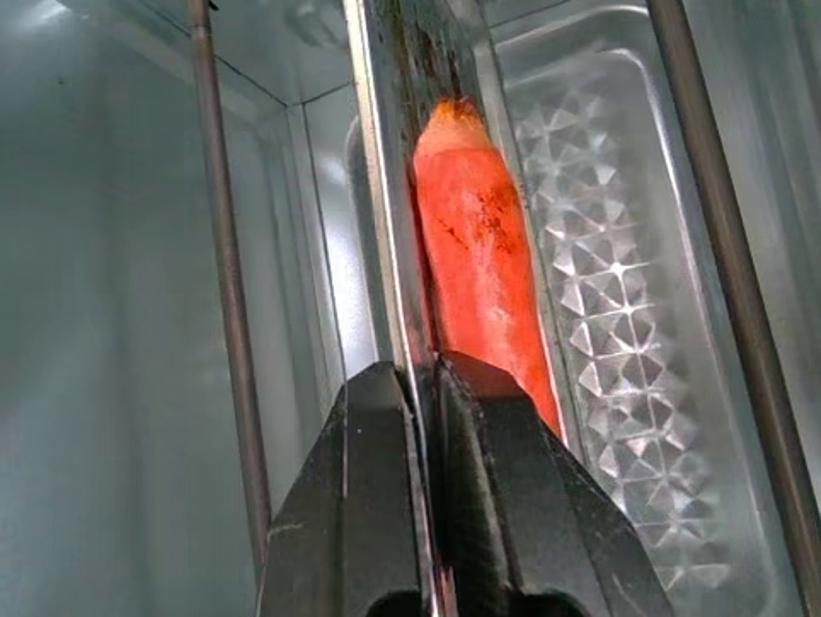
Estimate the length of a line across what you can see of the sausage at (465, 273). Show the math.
True span ≈ 1.5 cm
Opposite edges: (431, 280), (530, 262)
Apparent span = sqrt((530 - 431)^2 + (280 - 262)^2) = 101 px
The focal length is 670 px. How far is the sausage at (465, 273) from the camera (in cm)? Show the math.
Depth = focal length * true span / apparent span = 670 * 1.5 / 101 = 10.0 cm
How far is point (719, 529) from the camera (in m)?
0.268
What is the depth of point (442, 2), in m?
0.161
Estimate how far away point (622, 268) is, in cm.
29.6
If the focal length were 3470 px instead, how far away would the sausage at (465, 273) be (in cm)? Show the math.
Depth = focal length * true span / apparent span = 3470 * 1.5 / 101 = 51.5 cm
